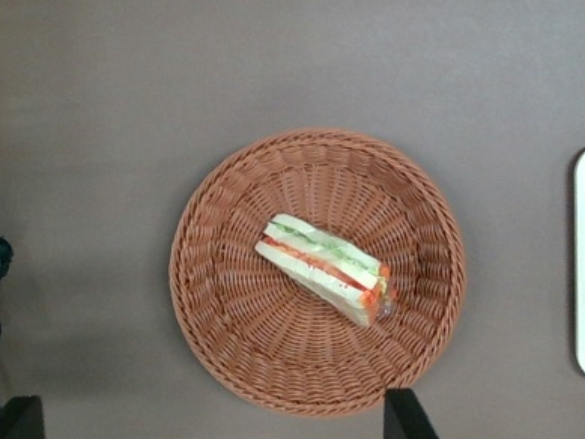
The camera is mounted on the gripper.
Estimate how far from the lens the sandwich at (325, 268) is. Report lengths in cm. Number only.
52.7
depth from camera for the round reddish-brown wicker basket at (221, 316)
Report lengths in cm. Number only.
62.6
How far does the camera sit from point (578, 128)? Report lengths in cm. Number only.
61.5
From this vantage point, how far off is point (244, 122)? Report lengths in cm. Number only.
61.3
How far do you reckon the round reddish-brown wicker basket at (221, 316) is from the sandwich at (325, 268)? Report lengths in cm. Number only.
15.6
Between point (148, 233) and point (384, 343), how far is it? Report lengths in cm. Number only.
28.0
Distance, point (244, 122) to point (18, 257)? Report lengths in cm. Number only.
28.7
